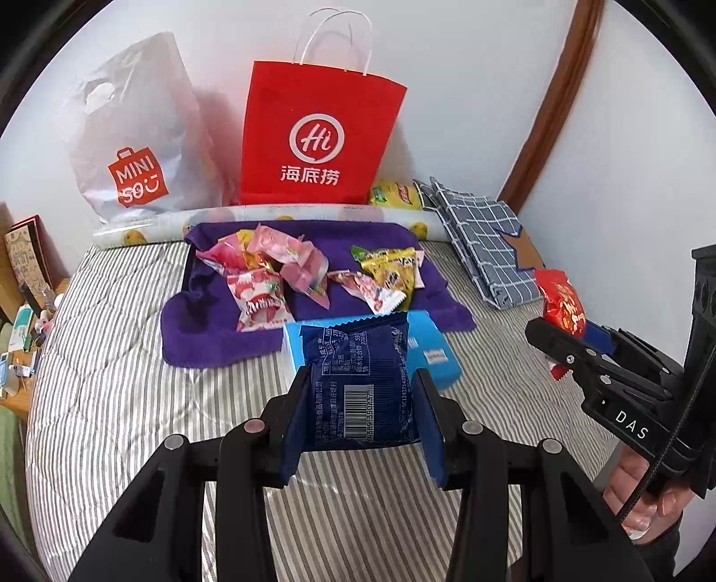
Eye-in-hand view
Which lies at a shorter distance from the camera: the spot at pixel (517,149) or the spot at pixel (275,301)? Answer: The spot at pixel (275,301) is closer to the camera.
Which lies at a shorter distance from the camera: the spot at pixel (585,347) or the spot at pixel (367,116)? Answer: The spot at pixel (585,347) is closer to the camera.
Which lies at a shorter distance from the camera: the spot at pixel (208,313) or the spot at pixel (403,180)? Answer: The spot at pixel (208,313) is closer to the camera.
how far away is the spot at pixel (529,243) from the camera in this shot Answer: It's about 57 cm away.
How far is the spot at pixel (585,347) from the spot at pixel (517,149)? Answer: My estimate is 72 cm.
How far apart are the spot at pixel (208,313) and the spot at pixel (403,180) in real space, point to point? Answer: They're about 51 cm apart.
